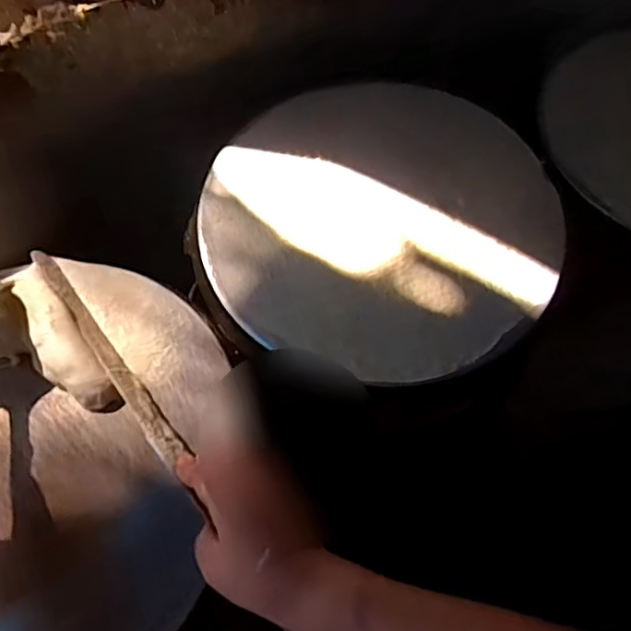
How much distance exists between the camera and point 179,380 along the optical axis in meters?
0.54

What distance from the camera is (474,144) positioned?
2.101 feet

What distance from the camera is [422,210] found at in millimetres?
607

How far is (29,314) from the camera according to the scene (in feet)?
1.76

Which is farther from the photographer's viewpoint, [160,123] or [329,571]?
[160,123]

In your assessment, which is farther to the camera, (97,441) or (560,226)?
(560,226)

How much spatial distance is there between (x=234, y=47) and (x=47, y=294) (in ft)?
1.25

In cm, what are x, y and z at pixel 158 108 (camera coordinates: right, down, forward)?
(-19.4, -26.1, 71.2)

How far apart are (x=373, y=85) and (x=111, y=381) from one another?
1.519 feet

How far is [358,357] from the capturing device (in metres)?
0.55

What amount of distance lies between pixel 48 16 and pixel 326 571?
0.55 meters

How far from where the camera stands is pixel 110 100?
0.67 m

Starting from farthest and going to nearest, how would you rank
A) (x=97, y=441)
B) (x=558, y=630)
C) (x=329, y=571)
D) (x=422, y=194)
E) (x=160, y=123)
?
(x=160, y=123) → (x=422, y=194) → (x=97, y=441) → (x=329, y=571) → (x=558, y=630)

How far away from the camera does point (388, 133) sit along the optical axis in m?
0.68

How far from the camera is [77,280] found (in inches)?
22.88

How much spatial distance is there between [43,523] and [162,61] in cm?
49.6

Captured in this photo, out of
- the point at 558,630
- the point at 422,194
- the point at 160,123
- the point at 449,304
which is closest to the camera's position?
the point at 558,630

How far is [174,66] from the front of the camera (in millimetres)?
682

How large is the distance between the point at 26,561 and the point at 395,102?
579mm

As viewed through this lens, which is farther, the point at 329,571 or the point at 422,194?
the point at 422,194

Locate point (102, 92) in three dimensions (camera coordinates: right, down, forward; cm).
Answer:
(-24.2, -25.8, 65.5)

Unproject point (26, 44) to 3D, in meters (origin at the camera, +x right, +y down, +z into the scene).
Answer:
(-0.283, -0.268, 0.561)

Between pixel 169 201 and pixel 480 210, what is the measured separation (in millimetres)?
425
